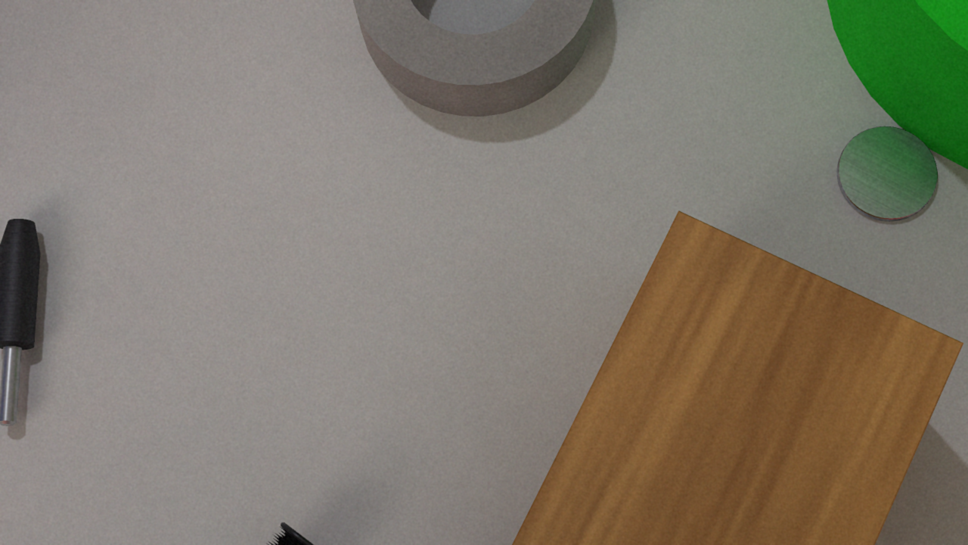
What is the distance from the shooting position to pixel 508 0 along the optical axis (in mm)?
368

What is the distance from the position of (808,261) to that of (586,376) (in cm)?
5.7

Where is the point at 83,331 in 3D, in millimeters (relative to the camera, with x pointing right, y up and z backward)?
(-91, -13, -350)

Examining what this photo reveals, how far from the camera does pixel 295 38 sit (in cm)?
36.8

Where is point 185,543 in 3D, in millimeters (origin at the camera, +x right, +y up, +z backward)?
(-65, -59, -336)

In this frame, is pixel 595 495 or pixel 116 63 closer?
pixel 595 495

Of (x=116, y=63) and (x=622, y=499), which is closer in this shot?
(x=622, y=499)

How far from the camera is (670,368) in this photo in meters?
0.29

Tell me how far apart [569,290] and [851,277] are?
2.51 inches

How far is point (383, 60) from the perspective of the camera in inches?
13.86

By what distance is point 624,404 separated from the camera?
0.949 feet

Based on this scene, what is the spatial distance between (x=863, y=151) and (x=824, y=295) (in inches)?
2.78

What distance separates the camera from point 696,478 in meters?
0.28

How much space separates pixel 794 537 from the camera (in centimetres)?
28.2

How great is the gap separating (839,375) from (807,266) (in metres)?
0.06

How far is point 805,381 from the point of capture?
0.949 ft

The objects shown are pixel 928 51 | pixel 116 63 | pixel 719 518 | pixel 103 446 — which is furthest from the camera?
pixel 116 63

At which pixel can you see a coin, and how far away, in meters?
(887, 173), 0.351 meters
